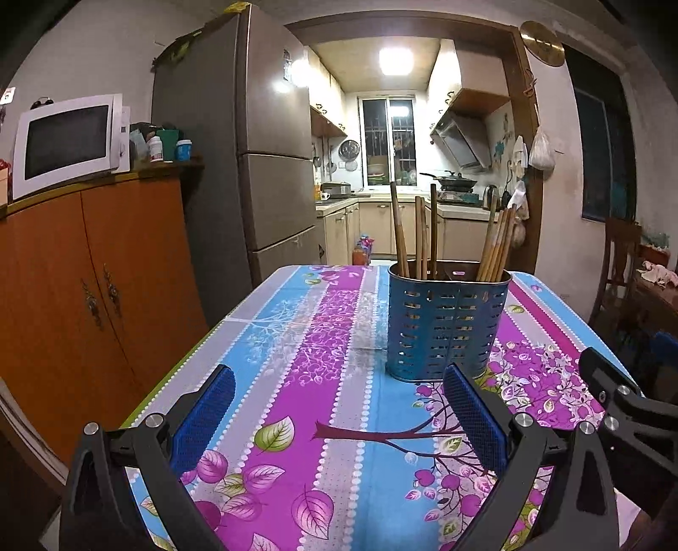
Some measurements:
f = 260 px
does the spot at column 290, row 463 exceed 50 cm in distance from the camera no
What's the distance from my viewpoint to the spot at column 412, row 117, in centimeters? about 297.0 cm
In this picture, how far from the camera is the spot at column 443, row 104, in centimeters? about 171.6 cm
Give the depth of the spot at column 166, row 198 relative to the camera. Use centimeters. about 71.8 cm
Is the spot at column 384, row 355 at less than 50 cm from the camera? yes
